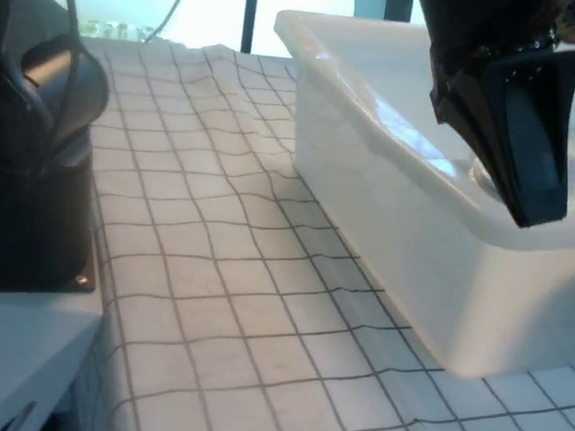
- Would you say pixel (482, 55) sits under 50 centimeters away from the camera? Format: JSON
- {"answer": true}
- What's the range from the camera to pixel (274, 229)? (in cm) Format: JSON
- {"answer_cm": 66.8}
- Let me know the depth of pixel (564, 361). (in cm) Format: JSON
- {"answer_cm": 53.9}
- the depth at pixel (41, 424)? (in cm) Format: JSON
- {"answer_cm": 54.8}
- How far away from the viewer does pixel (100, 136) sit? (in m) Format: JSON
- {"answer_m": 0.783}
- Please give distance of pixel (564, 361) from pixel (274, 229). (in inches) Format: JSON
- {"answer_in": 10.6}
